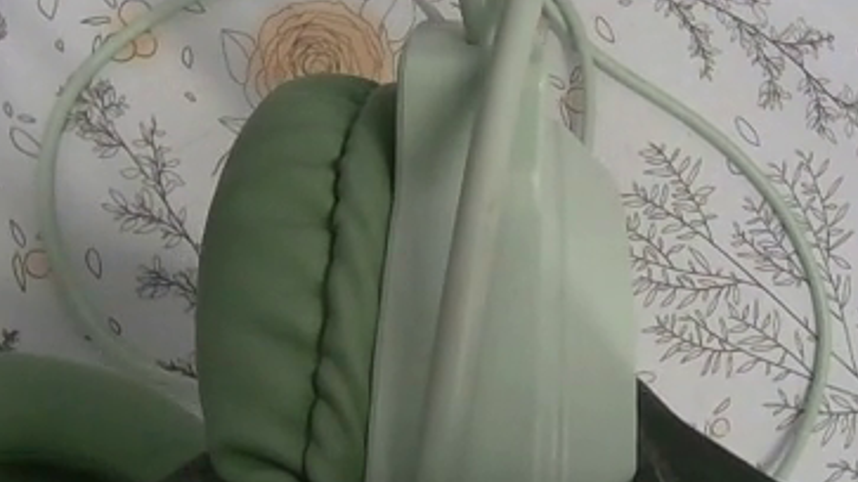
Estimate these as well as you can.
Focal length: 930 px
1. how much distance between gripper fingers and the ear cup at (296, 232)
~5.7 cm
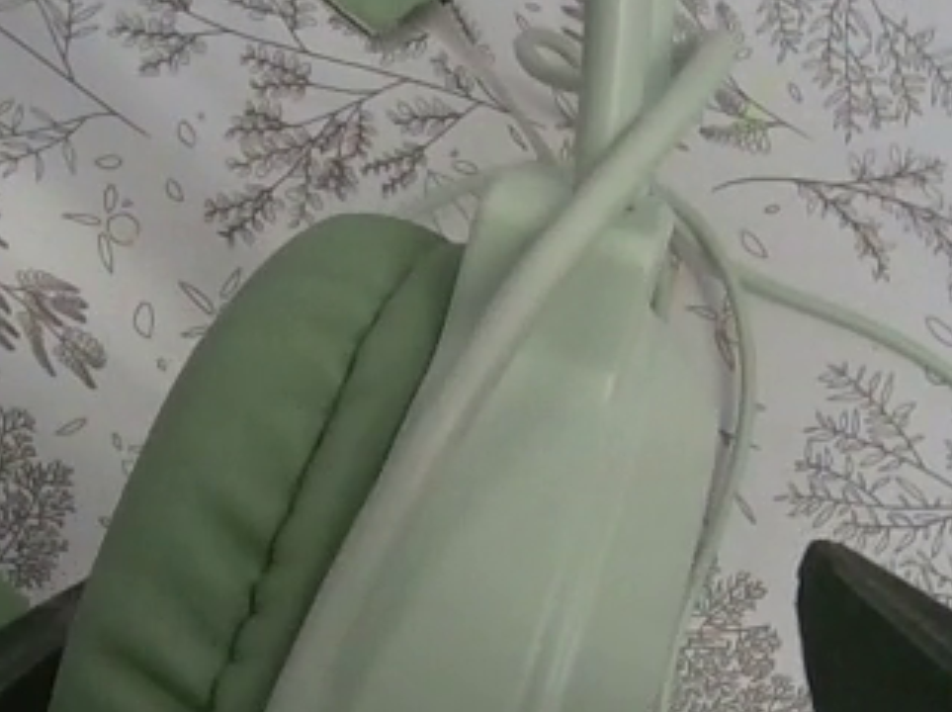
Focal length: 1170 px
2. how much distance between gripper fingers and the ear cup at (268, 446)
~5.6 cm
